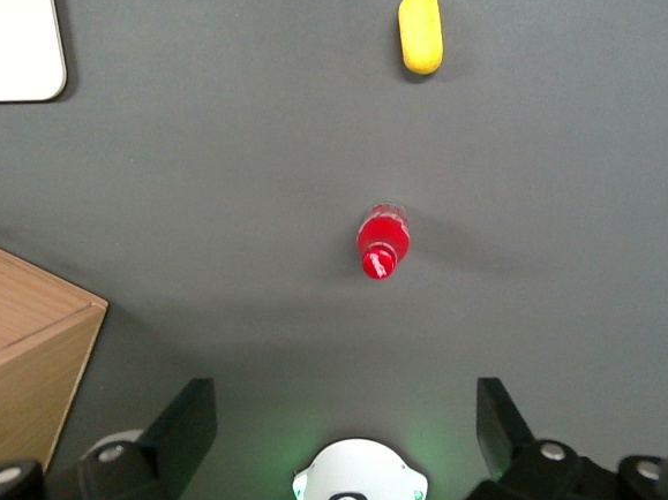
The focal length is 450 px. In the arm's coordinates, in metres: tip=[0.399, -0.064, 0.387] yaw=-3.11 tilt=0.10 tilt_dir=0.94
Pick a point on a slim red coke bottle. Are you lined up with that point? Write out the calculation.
Slim red coke bottle: at (382, 239)
Spot straight below the gripper: (376, 236)
Gap right in the picture: about 0.005 m
Gap up in the picture: about -0.003 m
Picture right, in the arm's axes = (cos(yaw), sin(yaw)) = (cos(-3.11), sin(-3.11)) = (-1.000, -0.032)
Picture up, in the arm's axes = (-sin(yaw), cos(yaw)) = (0.032, -1.000)
Move = gap right * picture right + gap up * picture up = 0.005 * (-1.000, -0.032) + (-0.003) * (0.032, -1.000) = (-0.005, 0.003) m
Target = tip + move = (0.399, -0.064) + (-0.005, 0.003) = (0.394, -0.061) m
Length of the move = sqrt((-0.005)^2 + 0.003^2) = 0.006 m
Lined up (within 0.02 m)? 0.006 < 0.02, so yes
